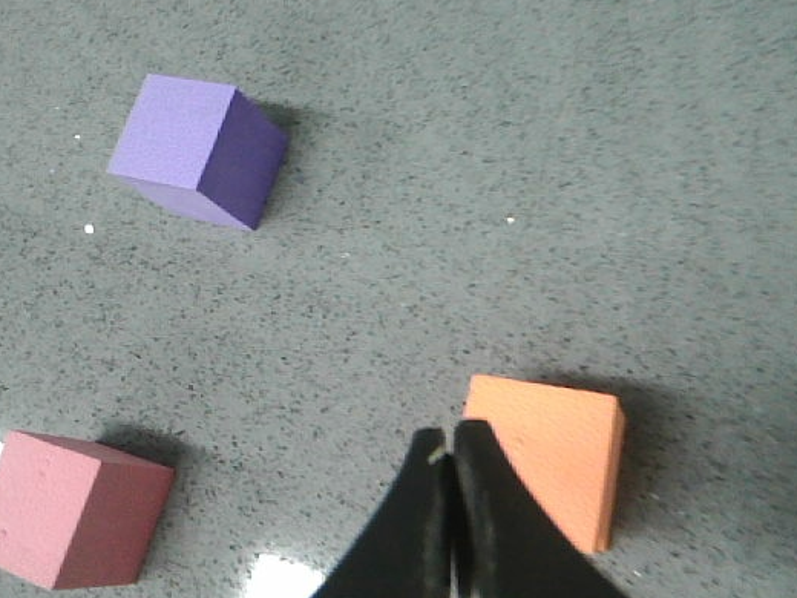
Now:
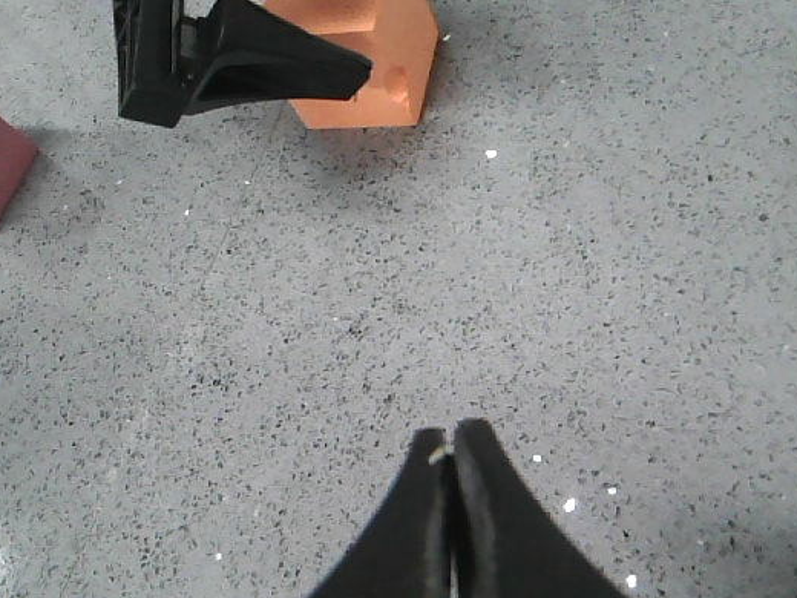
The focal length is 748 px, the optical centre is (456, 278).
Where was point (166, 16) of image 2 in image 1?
moved
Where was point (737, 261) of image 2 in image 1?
out of view
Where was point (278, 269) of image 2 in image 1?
out of view
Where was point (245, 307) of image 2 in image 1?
out of view
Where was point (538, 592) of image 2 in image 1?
on the gripper
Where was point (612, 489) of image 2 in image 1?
out of view
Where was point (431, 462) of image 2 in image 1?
on the gripper
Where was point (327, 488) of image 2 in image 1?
out of view
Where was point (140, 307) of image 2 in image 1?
out of view
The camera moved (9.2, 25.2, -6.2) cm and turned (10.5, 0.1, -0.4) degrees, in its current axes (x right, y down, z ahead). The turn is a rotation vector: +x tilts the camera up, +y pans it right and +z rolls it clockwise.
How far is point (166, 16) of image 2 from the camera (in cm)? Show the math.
In image 1: it moved, so can't triangulate
Depth ≈ 26.9 cm
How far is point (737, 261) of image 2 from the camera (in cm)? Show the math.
In image 1: out of view, so can't triangulate
Depth ≈ 28.4 cm
